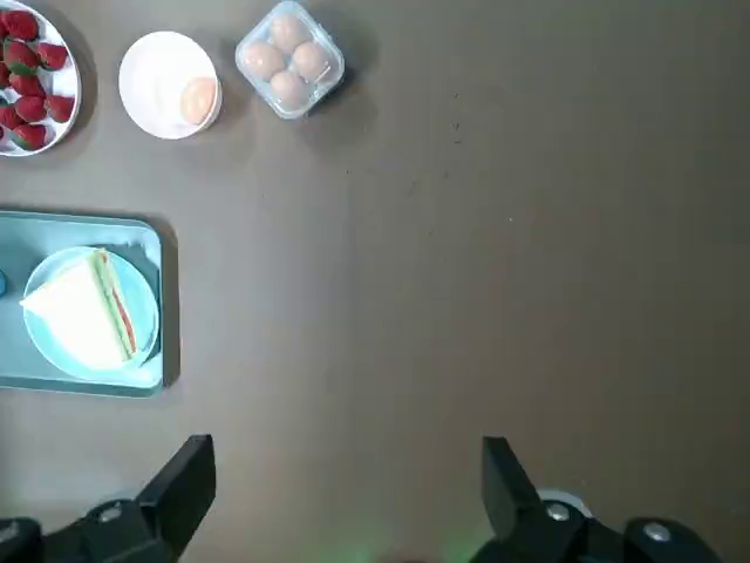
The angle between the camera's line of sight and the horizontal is 79 degrees.
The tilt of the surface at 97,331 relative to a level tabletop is 30 degrees.
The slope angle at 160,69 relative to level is 18 degrees.
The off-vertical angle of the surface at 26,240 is 89 degrees.
